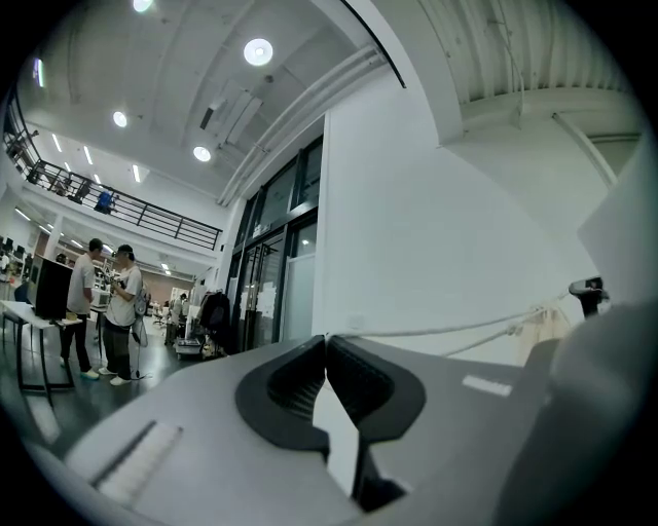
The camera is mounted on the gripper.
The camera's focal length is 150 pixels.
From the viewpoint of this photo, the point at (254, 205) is 4.45 m away.
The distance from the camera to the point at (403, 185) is 1.04 m.
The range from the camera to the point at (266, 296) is 2.53 m.
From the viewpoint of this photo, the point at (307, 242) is 2.33 m away.
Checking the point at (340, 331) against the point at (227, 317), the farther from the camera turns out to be the point at (227, 317).
